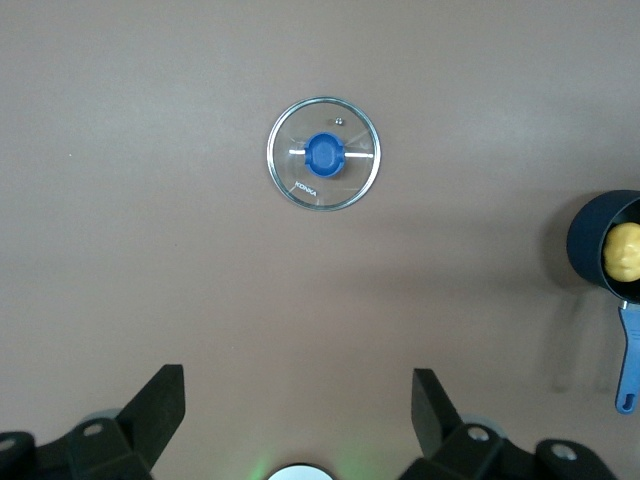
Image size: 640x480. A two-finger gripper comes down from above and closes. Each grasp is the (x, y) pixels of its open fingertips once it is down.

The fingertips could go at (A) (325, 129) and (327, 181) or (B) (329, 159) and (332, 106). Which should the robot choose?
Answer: A

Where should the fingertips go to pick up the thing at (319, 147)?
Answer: [[303, 137], [345, 173]]

